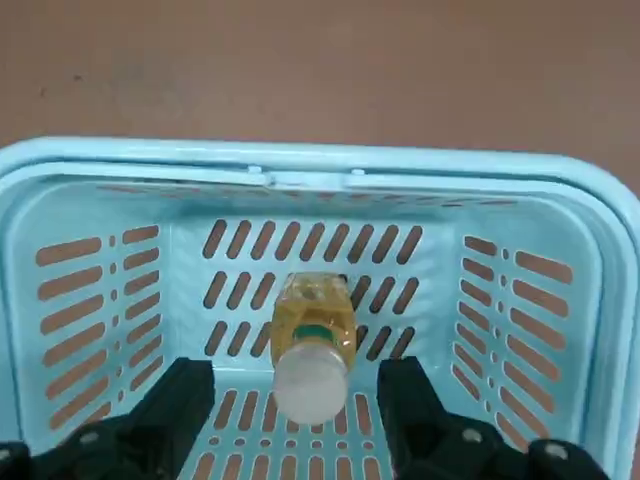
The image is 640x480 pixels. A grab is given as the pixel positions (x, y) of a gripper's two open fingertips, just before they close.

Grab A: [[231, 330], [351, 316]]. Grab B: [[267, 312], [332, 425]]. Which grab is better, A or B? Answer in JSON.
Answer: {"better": "B", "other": "slips"}

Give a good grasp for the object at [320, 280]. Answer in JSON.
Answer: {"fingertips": [[253, 376], [371, 359]]}

